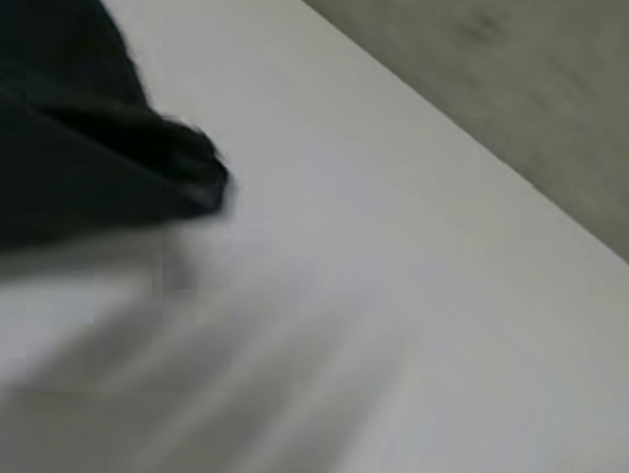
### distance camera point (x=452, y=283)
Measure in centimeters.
approximately 44.4 centimeters

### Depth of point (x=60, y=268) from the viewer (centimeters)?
approximately 28.4 centimeters

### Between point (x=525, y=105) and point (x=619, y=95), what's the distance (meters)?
approximately 0.070 meters

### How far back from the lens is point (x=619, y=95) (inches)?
approximately 25.1 inches

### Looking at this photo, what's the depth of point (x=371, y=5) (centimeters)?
approximately 69.0 centimeters

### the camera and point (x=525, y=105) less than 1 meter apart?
yes

